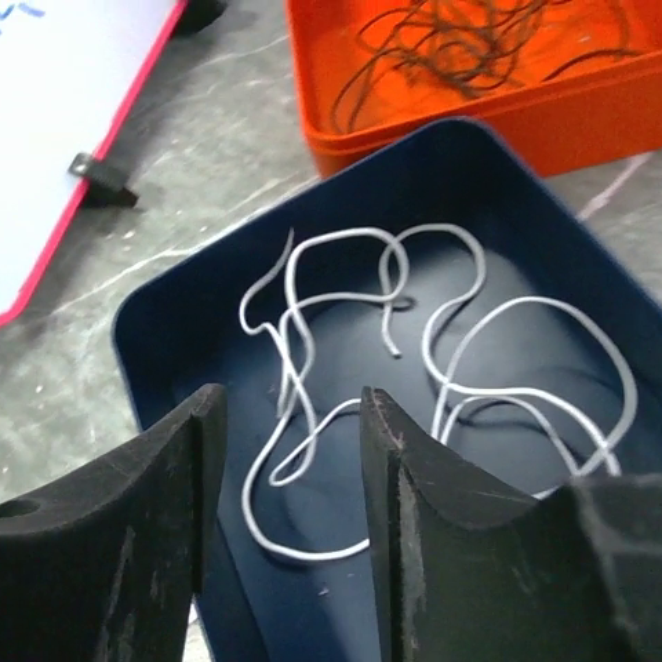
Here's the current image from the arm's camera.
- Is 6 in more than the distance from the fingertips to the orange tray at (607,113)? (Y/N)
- N.
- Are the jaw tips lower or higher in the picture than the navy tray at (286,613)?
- The jaw tips are higher in the picture.
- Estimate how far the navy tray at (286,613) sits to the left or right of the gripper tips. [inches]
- It's 0.2 in to the left.
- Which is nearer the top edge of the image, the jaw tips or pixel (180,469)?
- The jaw tips are nearer the top of the image than pixel (180,469).
